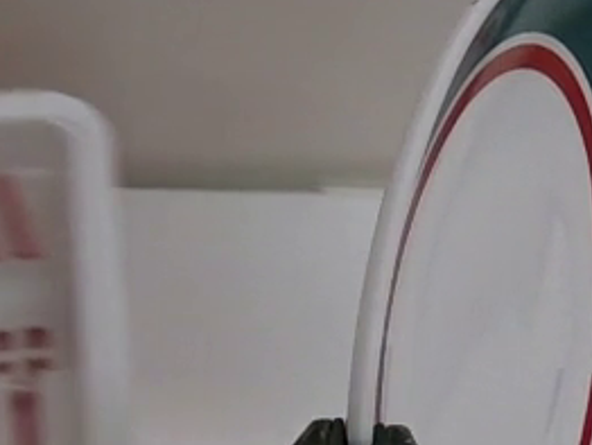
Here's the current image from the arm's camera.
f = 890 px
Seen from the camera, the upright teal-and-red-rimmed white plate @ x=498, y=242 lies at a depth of 19 cm.
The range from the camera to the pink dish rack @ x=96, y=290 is 39 cm.
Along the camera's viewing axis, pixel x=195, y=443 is 51 cm out.
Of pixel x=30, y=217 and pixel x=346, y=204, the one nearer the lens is pixel x=30, y=217.
